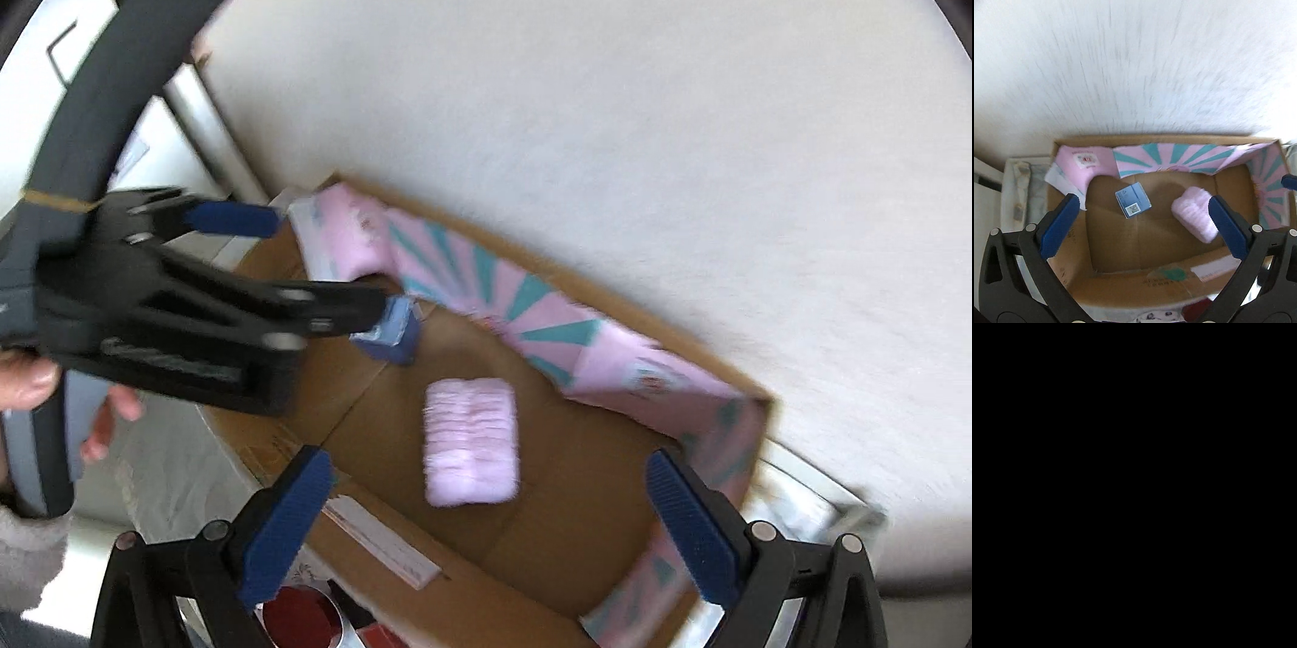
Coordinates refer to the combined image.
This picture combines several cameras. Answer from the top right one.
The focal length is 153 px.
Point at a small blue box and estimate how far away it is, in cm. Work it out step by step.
Pixel: (1133, 200)
Edges: (1126, 186), (1139, 213)
Span in pixels = sqrt((1139 - 1126)^2 + (213 - 186)^2) = 30 px
Physical span ≈ 4.3 cm
Distance from the camera = focal length * physical span / span in pixels = 153 * 4.3 / 30 = 21.9 cm
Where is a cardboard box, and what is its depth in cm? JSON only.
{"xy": [1120, 276], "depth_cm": 18.1}
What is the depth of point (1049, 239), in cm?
6.4
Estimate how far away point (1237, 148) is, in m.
0.195
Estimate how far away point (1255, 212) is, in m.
0.227
